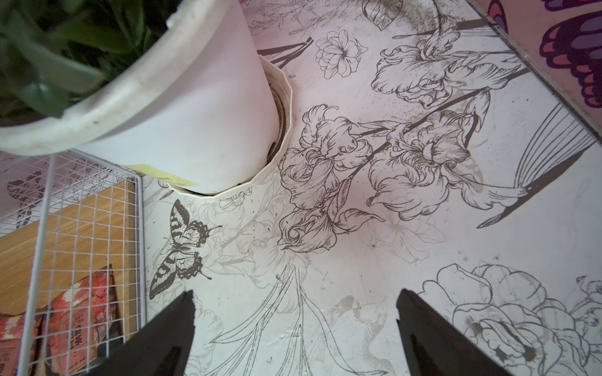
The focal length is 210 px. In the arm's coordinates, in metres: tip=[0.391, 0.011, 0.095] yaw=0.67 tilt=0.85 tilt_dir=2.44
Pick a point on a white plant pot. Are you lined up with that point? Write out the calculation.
White plant pot: pixel (195, 130)
Going straight down, the gripper lands at: (320, 290)
Gap right in the picture ≈ -0.058 m
Gap up in the picture ≈ 0.086 m
Picture right, in the arm's axes = (cos(yaw), sin(yaw)) = (cos(0.67), sin(0.67)) = (0.784, 0.621)
Picture up, in the arm's axes = (-sin(yaw), cos(yaw)) = (-0.621, 0.784)
Move = gap right × picture right + gap up × picture up = -0.058 × (0.784, 0.621) + 0.086 × (-0.621, 0.784) = (-0.099, 0.031) m
Target = tip + move = (0.391, 0.011) + (-0.099, 0.031) = (0.292, 0.042) m
Length of the move = √((-0.099)² + 0.031²) = 0.104 m
Lined up (within 0.02 m)? 0.104 ≥ 0.02, so no
